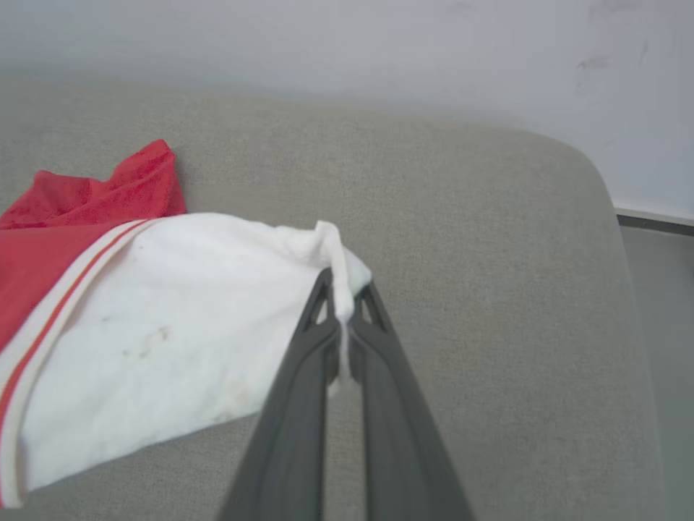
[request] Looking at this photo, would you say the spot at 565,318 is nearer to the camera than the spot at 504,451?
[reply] No.
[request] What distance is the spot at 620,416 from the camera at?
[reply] ~0.311 m.
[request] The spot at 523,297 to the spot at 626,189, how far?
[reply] ~0.523 m.
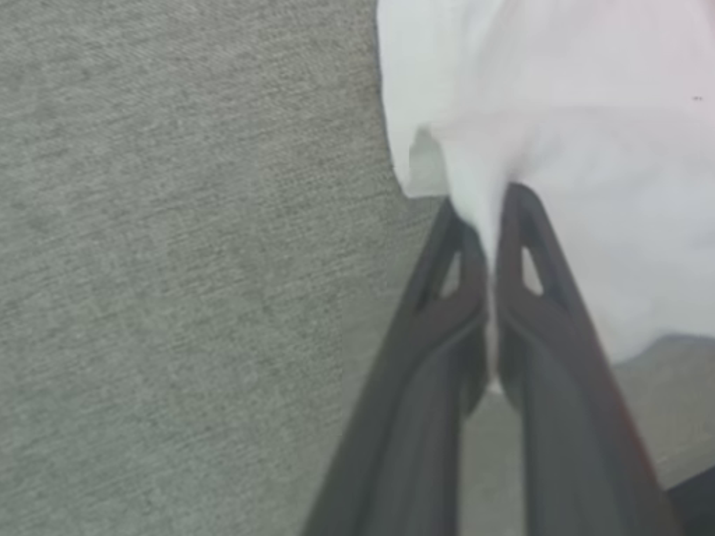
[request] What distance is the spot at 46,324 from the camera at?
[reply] ~0.169 m.
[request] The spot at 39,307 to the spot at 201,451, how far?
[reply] ~0.047 m.
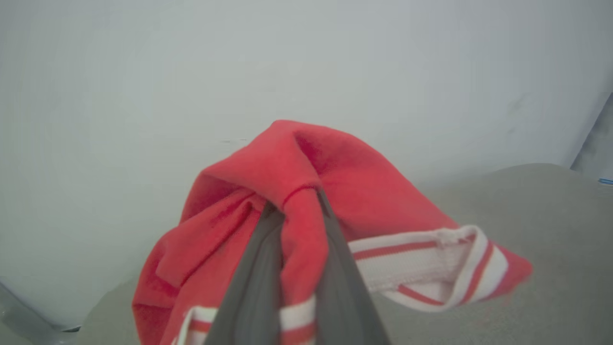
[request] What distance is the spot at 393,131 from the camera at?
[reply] ~0.561 m.
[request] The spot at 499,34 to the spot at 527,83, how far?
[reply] ~0.172 m.
